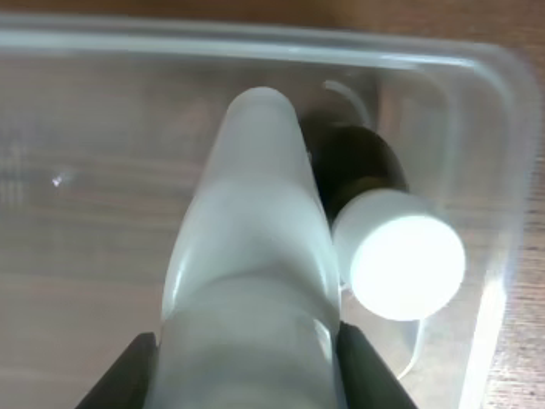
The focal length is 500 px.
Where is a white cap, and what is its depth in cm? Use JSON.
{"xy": [400, 247], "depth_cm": 12.3}
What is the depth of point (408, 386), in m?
0.27
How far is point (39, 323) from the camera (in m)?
0.26
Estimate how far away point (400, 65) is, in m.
0.23
